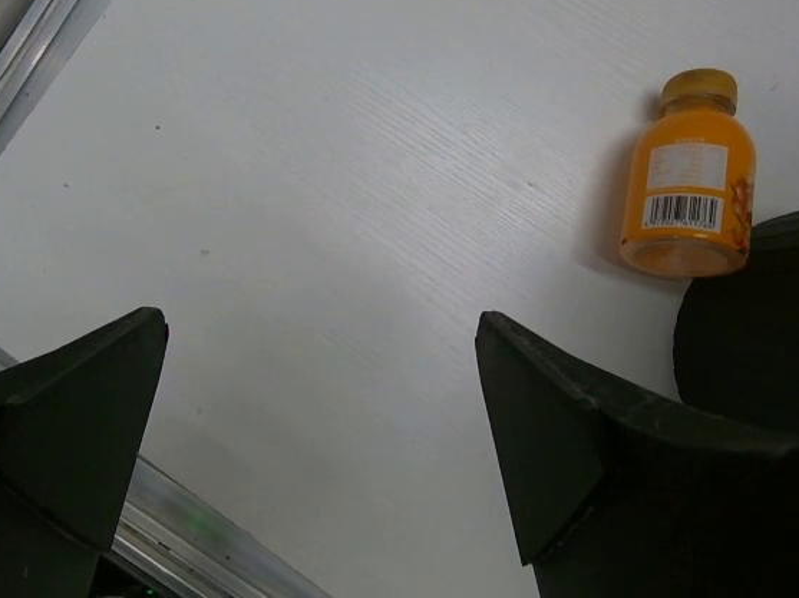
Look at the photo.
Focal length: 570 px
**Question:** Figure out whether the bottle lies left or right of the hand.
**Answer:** right

